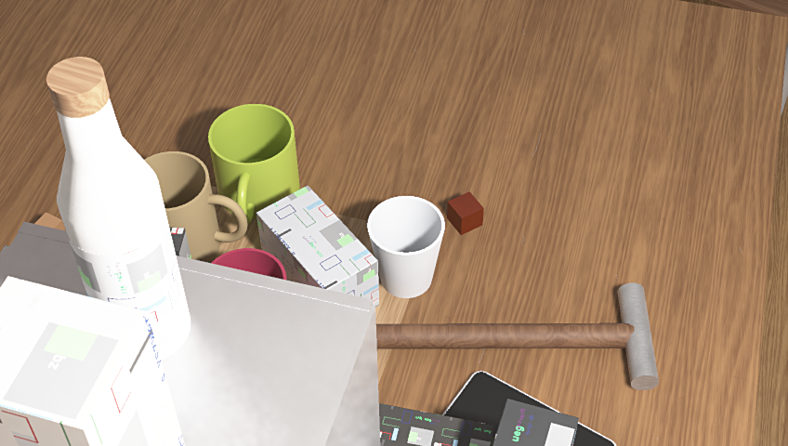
Operator: Where along the depth axis is the box at [317, 246], counting from the camera? Tell me briefly.
Robot: Somewhere near 120 centimeters.
Operator: How far is the cube at [465, 213] from the mug at [254, 144]? Answer in a sentence.
Robot: It's about 25 centimeters.
Operator: How far off is the cup at [406, 234] from whoever took this picture? Answer in a sentence.
Robot: The depth is 126 centimeters.
